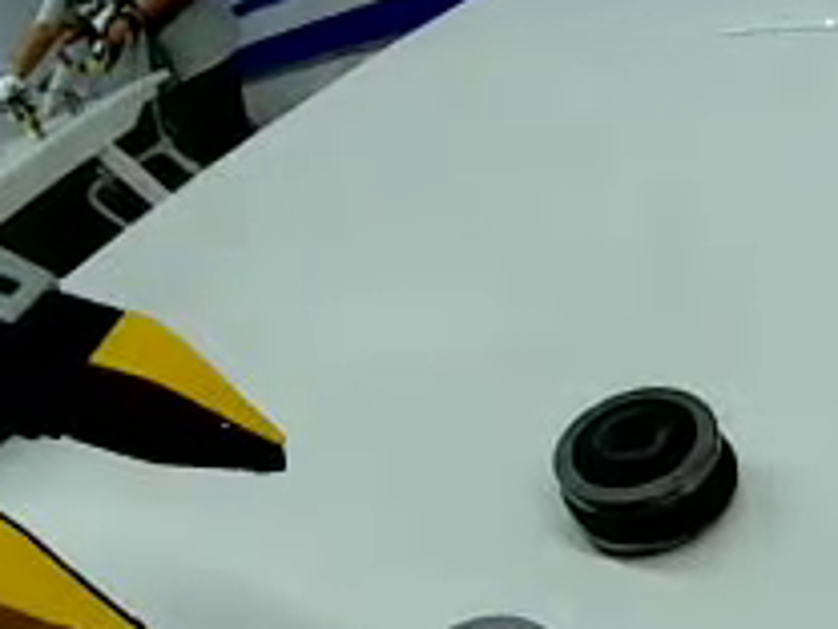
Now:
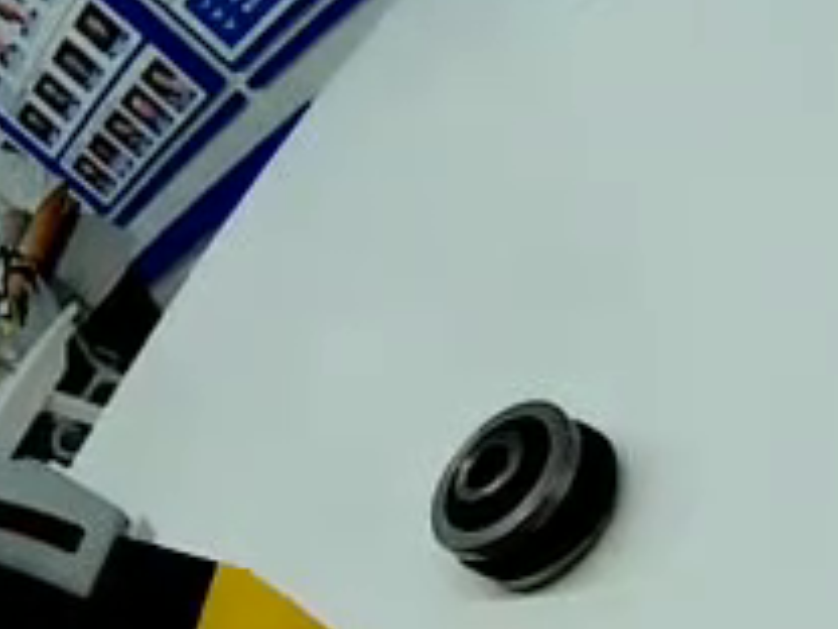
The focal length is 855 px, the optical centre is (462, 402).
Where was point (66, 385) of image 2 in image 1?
[126, 142]
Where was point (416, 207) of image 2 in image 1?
[585, 142]
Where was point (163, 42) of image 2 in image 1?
out of view
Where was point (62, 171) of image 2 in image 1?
out of view
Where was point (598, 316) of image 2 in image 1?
[751, 334]
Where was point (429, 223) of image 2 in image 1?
[595, 164]
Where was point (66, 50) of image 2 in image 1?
out of view
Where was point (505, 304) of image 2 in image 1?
[659, 278]
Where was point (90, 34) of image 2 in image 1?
out of view
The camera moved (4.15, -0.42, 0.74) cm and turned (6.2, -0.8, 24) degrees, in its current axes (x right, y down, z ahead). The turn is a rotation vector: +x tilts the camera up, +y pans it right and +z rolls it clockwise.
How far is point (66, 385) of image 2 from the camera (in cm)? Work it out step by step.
In image 1: (126, 142)
Lens distortion: too large to triangulate
Depth ≈ 206.6 cm
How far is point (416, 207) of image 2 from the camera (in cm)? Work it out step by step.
In image 1: (585, 142)
Lens distortion: too large to triangulate
Depth ≈ 42.7 cm
